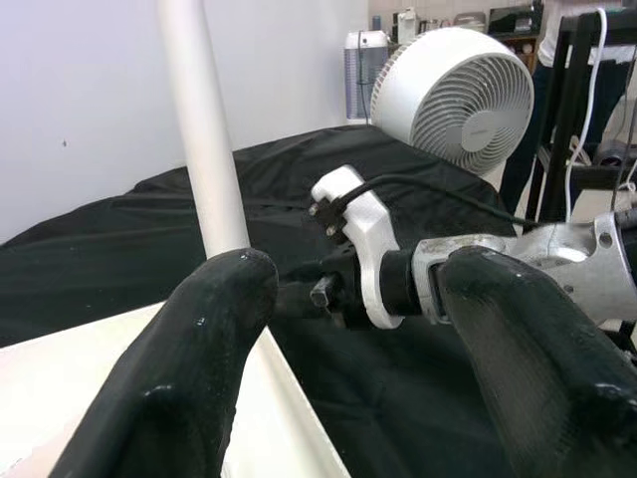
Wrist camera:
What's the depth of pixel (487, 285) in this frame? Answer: I'd estimate 7.9 centimetres.
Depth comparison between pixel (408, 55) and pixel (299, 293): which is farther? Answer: Looks like pixel (408, 55).
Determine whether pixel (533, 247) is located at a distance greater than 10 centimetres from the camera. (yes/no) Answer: Yes
